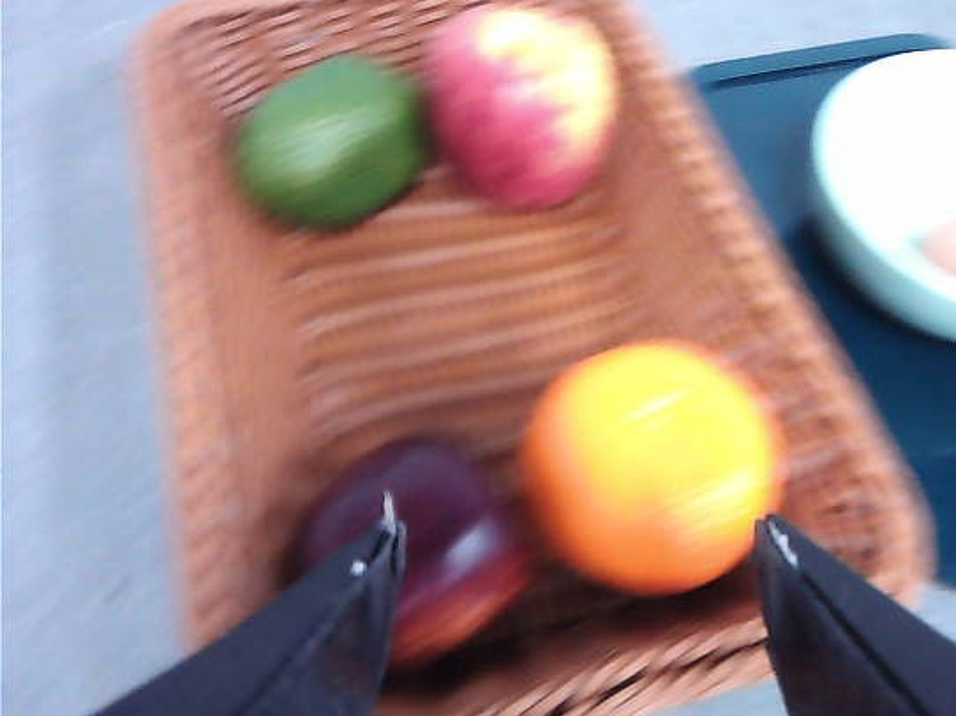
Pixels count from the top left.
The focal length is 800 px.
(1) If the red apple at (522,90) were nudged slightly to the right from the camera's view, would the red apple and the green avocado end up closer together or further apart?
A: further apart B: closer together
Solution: A: further apart
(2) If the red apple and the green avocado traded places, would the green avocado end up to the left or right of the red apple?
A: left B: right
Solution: B: right
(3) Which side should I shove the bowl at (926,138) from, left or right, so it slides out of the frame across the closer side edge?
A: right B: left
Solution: B: left
